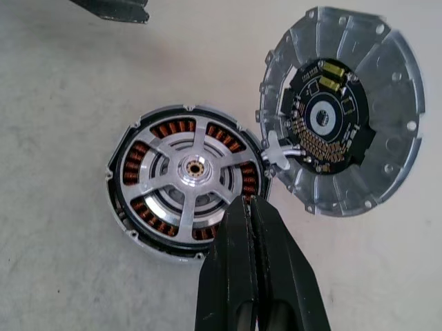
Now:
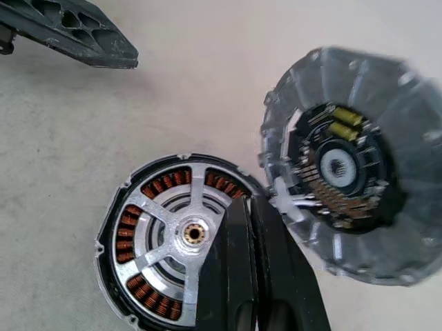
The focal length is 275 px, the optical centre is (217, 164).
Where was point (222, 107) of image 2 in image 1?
[223, 72]
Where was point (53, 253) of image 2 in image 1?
[66, 187]
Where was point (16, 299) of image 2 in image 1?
[33, 223]
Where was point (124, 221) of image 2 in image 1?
[132, 156]
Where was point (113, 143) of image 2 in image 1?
[120, 96]
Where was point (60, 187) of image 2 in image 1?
[71, 132]
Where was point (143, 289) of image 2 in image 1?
[148, 214]
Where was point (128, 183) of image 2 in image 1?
[138, 124]
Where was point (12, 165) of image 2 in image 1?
[26, 109]
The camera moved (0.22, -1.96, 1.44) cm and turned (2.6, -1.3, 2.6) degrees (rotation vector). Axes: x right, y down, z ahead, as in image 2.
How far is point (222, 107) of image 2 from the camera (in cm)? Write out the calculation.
Same point in image 1: (223, 72)
Lens distortion: small
With the camera's turn undone = (223, 72) rotated by (-2.6, 1.3, -2.6) degrees = (225, 85)
Shift in y = 85 - 107 = -22 px
Pixels from centre = 85 - 164 = -79 px
Depth = (focal length * move down - pixels from centre * move ahead) / shift = (275 * (-1.96) - (-79) * 1.44) / (-22) = (-539 - (-113.76)) / (-22) = -425.24 / (-22) = 19.3 cm
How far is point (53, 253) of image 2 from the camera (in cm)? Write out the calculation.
Same point in image 1: (66, 187)
Lens distortion: small
With the camera's turn undone = (66, 187) rotated by (-2.6, 1.3, -2.6) degrees = (75, 206)
Shift in y = 206 - 253 = -47 px
Pixels from centre = 206 - 164 = 42 px
Depth = (focal length * move down - pixels from centre * move ahead) / shift = (275 * (-1.96) - 42 * 1.44) / (-47) = (-539 - 60.48) / (-47) = -599.48 / (-47) = 12.8 cm
